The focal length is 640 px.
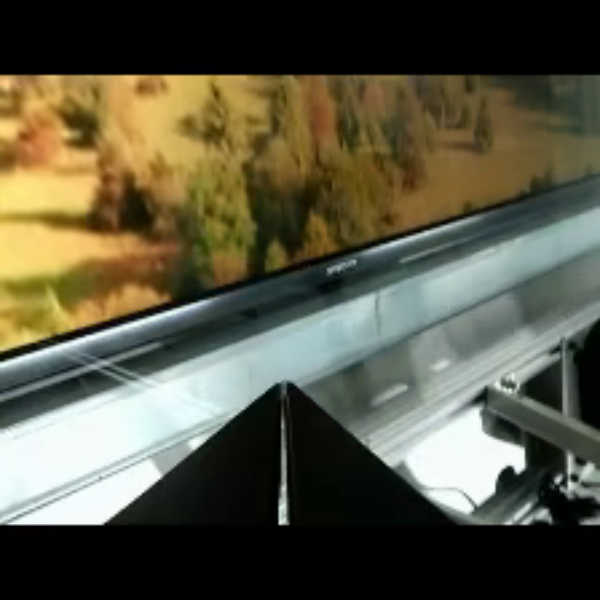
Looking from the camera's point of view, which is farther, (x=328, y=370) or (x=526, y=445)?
(x=526, y=445)

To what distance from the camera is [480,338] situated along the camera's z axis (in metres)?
0.523

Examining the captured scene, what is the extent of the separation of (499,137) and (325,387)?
27.1cm

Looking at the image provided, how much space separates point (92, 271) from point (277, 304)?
11.9 cm

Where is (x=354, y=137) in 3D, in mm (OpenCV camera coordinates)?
(49, -113, 421)

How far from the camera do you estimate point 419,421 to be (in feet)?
1.534

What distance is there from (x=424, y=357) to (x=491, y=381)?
2.89 inches

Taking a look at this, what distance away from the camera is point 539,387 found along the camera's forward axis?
0.583 m

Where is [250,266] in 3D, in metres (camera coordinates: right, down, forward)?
(-0.017, -0.026, 0.377)

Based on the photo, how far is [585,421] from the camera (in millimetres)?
609

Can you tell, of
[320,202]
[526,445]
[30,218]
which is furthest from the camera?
[526,445]

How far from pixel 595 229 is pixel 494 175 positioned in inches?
6.71

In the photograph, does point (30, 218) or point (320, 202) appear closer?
point (30, 218)

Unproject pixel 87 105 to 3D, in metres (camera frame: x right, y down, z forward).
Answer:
(-0.091, -0.096, 0.303)

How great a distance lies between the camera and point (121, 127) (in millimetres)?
315

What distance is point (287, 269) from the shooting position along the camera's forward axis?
39.6cm

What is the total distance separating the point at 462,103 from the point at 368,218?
134 mm

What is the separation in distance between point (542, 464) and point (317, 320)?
32.6cm

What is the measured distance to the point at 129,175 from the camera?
32.1 centimetres

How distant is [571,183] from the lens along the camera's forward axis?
2.044ft

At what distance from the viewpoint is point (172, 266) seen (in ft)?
1.127

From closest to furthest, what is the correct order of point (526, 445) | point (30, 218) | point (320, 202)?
point (30, 218) → point (320, 202) → point (526, 445)
